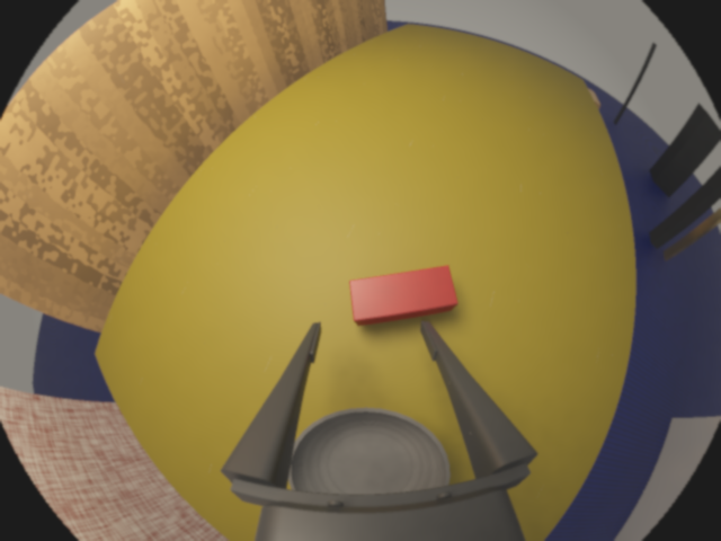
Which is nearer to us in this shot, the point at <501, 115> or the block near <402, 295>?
The nearer one is the block near <402, 295>.
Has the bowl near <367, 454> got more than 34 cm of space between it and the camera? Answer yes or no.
no
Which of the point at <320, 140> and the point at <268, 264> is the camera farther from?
The point at <320, 140> is further.
